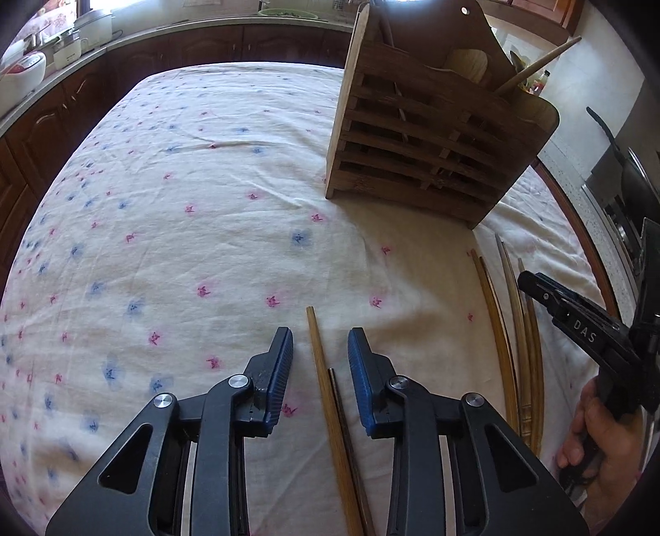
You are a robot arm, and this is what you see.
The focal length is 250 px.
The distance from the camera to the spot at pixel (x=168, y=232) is 14.2 cm.
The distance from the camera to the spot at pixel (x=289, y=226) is 15.9 cm.
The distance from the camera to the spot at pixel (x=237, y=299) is 13.0 cm.
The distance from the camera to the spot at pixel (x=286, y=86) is 28.1 cm.
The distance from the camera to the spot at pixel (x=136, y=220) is 14.1 cm.
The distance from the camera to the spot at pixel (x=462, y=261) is 17.5 cm.
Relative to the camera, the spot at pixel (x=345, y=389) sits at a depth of 11.7 cm.
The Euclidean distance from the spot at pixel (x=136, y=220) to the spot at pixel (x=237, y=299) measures 9.7 cm.
